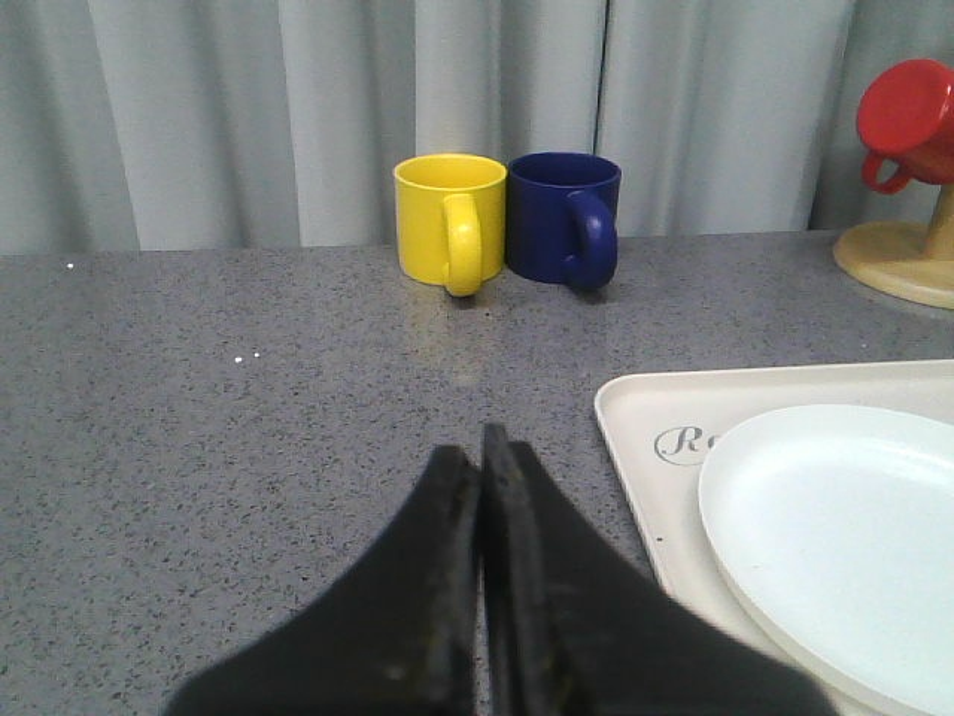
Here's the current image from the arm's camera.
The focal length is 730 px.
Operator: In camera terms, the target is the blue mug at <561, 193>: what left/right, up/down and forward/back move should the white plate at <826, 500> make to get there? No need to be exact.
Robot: Left 11 centimeters, up 18 centimeters and forward 17 centimeters.
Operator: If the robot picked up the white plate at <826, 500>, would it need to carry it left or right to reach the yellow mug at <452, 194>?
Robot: Left.
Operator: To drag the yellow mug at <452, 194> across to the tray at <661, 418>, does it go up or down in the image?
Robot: Down.
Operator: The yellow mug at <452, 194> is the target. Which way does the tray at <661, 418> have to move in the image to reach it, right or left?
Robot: Left.
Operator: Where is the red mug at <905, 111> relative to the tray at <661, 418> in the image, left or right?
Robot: Right.
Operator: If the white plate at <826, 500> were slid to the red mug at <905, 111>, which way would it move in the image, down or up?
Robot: Up.
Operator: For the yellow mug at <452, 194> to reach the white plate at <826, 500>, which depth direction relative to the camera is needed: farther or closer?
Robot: Closer.
